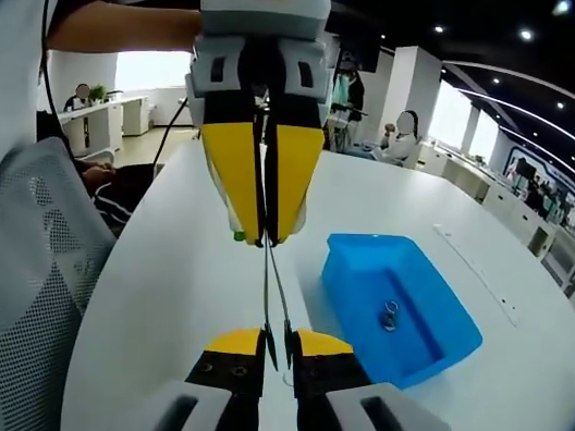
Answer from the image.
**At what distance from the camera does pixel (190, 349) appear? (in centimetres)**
About 14.9 centimetres

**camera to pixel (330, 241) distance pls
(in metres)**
About 0.231 metres

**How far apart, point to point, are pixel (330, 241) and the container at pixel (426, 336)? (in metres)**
About 0.154 metres

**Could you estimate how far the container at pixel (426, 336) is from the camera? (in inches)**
About 7.5 inches

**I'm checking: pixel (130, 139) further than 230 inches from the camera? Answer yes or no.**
No

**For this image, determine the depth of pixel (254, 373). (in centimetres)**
About 6.4 centimetres

